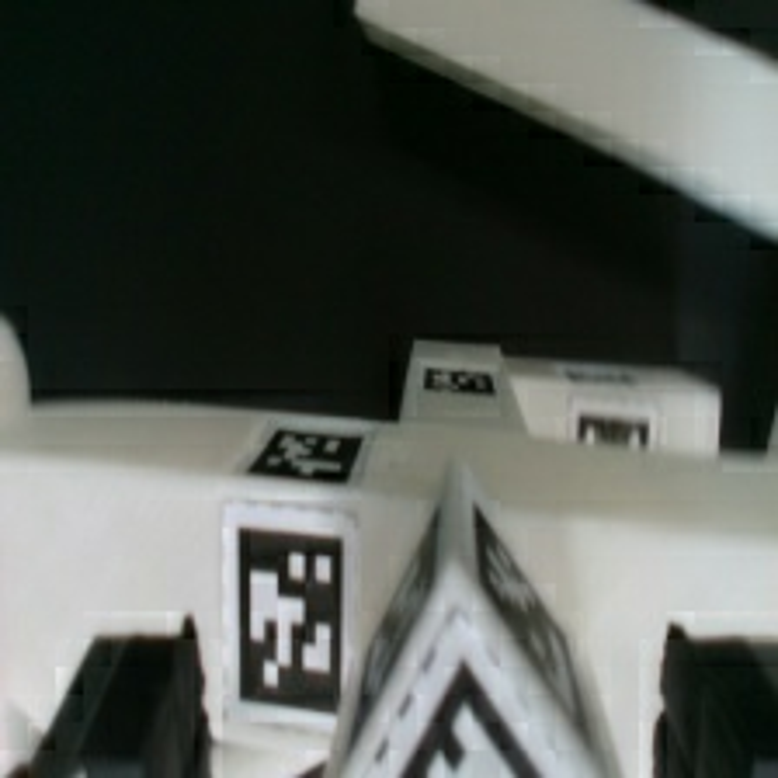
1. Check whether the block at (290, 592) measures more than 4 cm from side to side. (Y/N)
N.
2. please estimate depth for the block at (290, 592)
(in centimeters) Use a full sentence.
Looking through the camera, the block at (290, 592) is about 10.2 cm away.
